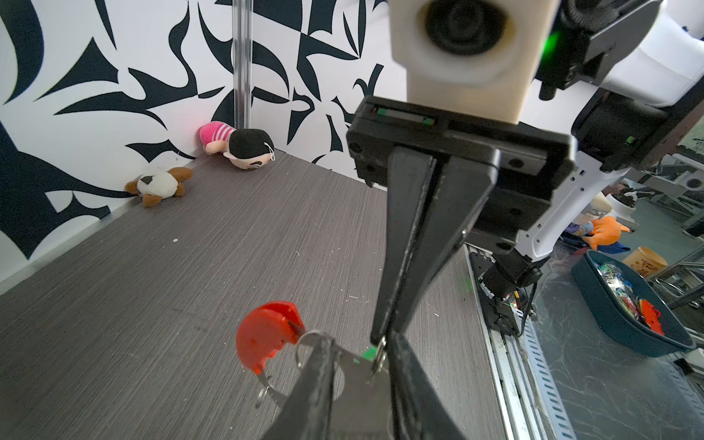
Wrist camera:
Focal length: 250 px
Q: For the teal bin located at (617, 323), the stationary target, which direction must the brown-and-white plush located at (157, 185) be moved horizontally in the image?
A: right
Q: Horizontal centring check: should the pink-and-black plush doll move left or right, with the camera held still?
A: right
Q: Does the teal bin located at (617, 323) need to move down or up in the image so that it reaches the pink-and-black plush doll?
A: up
Q: Do you think the pink-and-black plush doll is too wide for the gripper fingers if they open to 32 mm? Write 1 for yes and 0 for no.
A: 1
Q: Up or down in the image: which way must the teal bin located at (617, 323) move to reach the brown-and-white plush?
A: up
